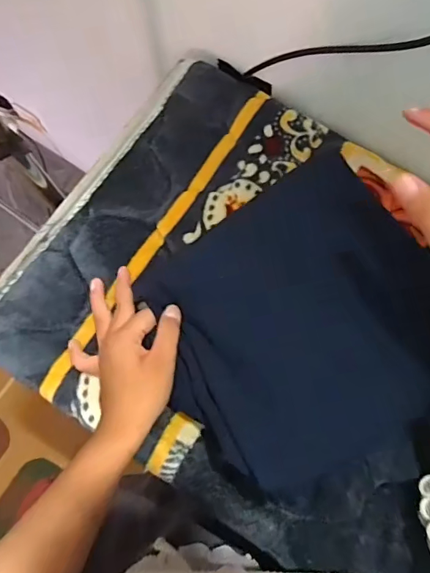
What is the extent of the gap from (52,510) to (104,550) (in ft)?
0.934

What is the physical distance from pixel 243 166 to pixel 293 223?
0.125 meters

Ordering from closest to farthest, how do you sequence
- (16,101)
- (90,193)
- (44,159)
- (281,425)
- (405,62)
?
(281,425), (405,62), (90,193), (16,101), (44,159)

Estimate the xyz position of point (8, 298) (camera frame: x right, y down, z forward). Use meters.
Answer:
(-0.205, 0.010, 0.447)

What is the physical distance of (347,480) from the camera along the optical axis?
39.8cm

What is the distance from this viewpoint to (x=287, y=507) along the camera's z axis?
0.399 metres

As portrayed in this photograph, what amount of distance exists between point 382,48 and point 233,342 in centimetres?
28.4

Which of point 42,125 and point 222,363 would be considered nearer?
point 222,363

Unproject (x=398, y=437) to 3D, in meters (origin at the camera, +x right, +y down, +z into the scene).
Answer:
(0.166, 0.134, 0.400)

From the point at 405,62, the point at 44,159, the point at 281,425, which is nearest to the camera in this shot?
the point at 281,425

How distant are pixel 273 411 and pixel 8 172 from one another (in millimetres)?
1455

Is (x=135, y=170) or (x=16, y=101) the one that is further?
(x=16, y=101)

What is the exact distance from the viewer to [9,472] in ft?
4.258

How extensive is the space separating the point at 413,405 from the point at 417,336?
0.198 feet

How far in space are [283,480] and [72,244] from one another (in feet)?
0.986

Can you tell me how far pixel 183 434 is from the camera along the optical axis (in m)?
0.416

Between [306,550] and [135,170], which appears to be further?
[135,170]

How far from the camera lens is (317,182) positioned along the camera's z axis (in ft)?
1.365

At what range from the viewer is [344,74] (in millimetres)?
455

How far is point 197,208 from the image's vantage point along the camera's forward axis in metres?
0.463

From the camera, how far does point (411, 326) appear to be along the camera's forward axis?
0.378 meters

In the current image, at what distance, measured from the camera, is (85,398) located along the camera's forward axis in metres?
0.424

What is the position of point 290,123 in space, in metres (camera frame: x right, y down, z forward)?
(0.088, -0.188, 0.482)
